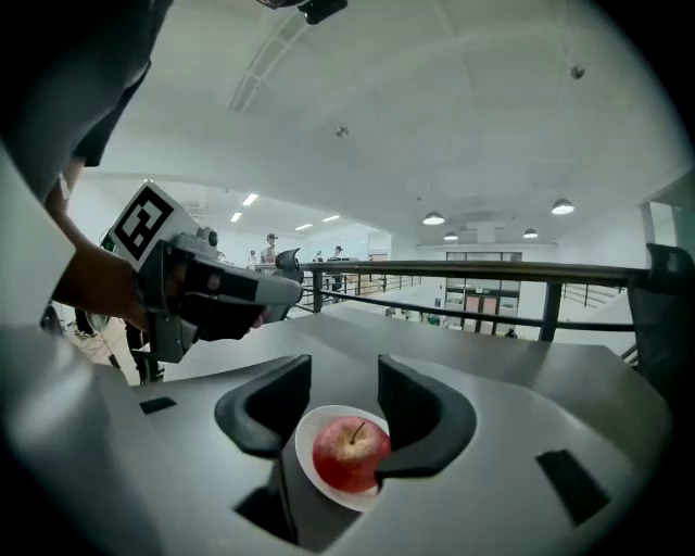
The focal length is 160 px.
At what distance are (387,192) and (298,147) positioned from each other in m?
2.706

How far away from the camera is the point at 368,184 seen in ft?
12.237

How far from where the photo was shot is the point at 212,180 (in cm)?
178.3

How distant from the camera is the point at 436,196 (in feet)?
14.074

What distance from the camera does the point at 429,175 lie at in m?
3.506

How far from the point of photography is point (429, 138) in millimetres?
2422

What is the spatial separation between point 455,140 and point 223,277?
4066 millimetres

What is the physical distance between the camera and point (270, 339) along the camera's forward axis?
486 millimetres

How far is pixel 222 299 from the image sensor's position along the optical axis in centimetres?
11.6

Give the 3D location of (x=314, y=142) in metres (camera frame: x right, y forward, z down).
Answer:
(-0.614, 2.578, -2.507)

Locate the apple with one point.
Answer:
(349, 453)

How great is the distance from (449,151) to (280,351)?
13.965ft

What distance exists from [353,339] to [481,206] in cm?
622.7

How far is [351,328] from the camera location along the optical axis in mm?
611

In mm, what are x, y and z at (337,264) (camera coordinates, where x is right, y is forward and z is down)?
(-66, 1116, -75)

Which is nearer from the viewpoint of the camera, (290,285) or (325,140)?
(290,285)

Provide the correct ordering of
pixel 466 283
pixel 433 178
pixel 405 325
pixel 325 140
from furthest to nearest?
1. pixel 466 283
2. pixel 433 178
3. pixel 325 140
4. pixel 405 325

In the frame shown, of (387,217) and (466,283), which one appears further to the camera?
(466,283)
